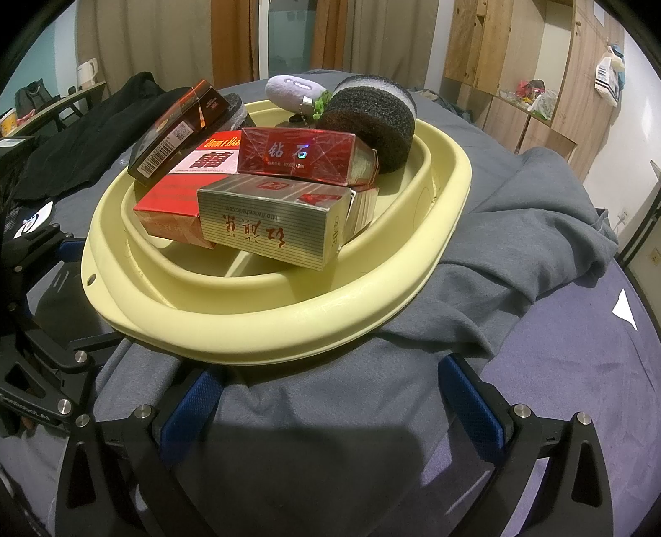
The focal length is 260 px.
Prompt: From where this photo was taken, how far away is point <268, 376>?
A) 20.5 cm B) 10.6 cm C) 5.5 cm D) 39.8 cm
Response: B

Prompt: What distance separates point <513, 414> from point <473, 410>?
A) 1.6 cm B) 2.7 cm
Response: A

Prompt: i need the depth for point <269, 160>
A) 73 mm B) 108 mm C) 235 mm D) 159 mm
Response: B

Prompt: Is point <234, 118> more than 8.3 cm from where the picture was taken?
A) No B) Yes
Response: B

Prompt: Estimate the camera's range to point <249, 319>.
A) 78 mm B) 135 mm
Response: A

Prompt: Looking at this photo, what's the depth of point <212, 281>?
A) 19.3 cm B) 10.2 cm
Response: B

